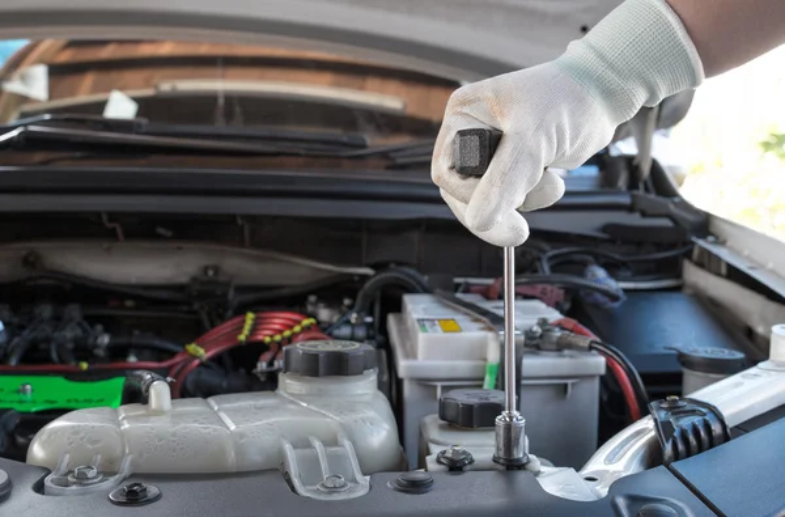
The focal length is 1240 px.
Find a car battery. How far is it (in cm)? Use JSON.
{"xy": [463, 363], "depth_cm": 113.4}
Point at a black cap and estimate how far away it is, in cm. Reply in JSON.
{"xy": [329, 357], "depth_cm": 107.1}
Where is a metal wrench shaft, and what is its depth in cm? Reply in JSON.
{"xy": [509, 420], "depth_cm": 93.0}
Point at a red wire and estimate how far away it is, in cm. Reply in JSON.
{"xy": [611, 367], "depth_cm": 114.7}
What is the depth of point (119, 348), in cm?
131.7
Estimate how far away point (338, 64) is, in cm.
157.6
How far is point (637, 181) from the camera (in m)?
1.59
